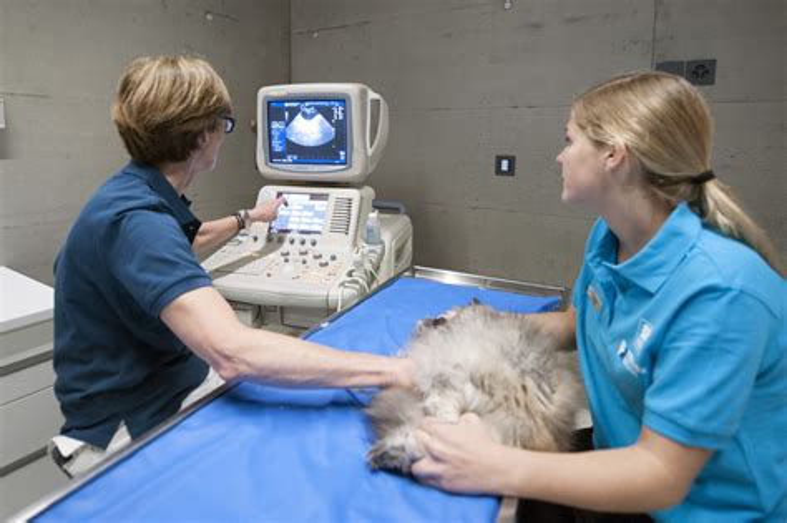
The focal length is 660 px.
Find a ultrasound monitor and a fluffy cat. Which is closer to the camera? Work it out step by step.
Ultrasound monitor: at (321, 131), depth ≈ 231.2 cm
Fluffy cat: at (480, 386), depth ≈ 111.3 cm
Comparison: 111.3 < 231.2
Closer to the camera: fluffy cat
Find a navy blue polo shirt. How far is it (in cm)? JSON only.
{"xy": [125, 309], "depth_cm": 127.9}
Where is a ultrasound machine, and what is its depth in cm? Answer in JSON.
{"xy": [314, 210], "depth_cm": 233.8}
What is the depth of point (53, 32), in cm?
226.8
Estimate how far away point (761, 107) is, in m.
2.368
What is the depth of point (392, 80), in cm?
316.1
